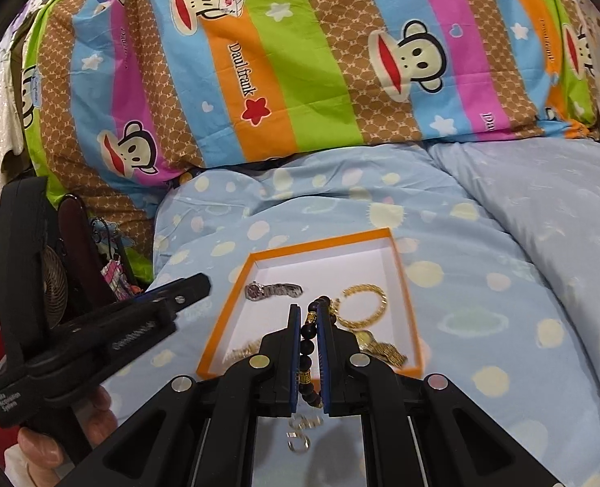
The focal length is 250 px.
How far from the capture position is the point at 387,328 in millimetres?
226

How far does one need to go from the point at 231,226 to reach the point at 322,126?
30.7 centimetres

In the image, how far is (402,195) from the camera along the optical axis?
39.7 cm

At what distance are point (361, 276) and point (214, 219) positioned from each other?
45.9 cm

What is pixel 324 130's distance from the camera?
53.3 cm

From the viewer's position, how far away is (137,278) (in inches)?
27.18

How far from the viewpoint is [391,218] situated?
1.226 feet

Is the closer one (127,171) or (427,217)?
(427,217)

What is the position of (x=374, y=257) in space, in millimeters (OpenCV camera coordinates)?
(98, 18, 323)

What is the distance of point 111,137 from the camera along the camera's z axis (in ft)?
1.618

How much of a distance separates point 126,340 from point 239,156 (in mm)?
573

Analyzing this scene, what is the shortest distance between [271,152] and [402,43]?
417mm

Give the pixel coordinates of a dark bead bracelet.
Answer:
(307,349)

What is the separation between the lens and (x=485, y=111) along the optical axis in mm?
436

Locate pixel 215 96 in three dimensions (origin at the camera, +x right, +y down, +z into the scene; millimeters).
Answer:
(-209, -361, 515)

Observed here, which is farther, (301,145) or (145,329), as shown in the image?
(301,145)

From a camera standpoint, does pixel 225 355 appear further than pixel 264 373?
Yes

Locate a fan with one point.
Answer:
(53, 286)

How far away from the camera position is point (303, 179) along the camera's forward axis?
1.816 ft
